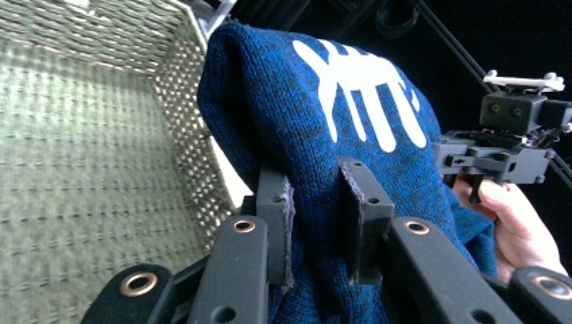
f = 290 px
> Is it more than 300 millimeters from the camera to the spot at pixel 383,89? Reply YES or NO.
NO.
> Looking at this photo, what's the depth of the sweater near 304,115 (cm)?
About 9.1 centimeters.
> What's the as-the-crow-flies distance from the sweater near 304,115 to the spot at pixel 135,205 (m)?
About 0.249 meters.
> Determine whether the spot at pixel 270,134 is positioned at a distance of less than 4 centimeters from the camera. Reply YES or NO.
NO.
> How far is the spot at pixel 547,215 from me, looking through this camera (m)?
About 1.129 meters.
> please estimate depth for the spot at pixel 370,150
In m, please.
About 0.147 meters.
